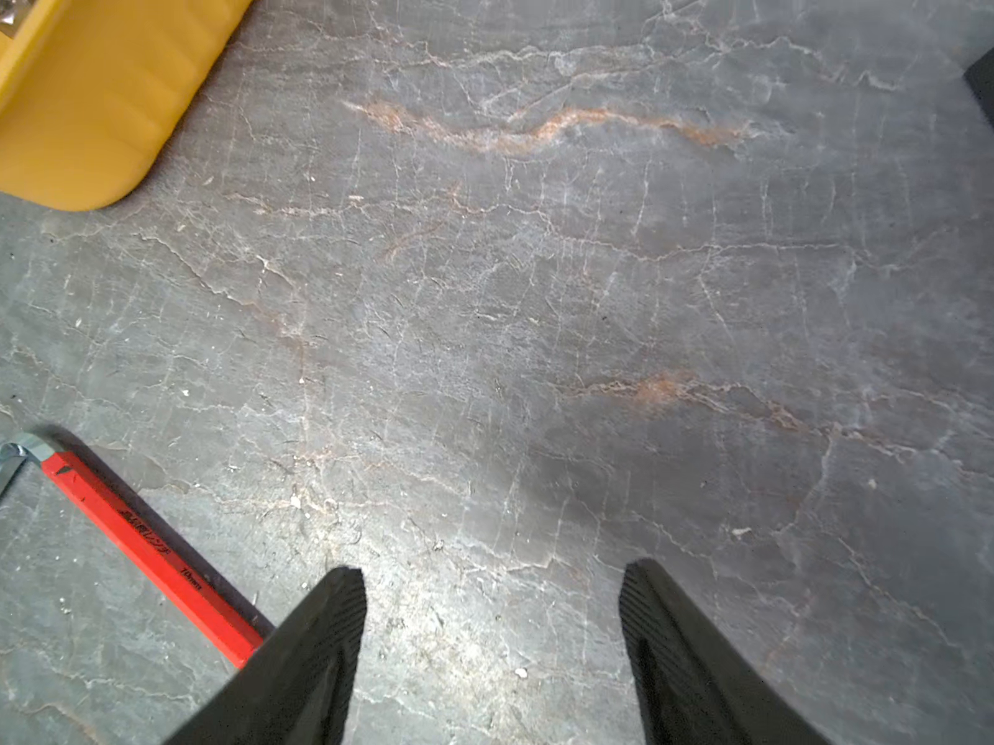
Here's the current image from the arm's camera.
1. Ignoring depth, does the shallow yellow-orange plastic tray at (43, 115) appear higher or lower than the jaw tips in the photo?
higher
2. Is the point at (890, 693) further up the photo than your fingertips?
no
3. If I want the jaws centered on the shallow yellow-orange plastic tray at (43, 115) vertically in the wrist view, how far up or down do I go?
96 mm up
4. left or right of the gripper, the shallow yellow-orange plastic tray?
left
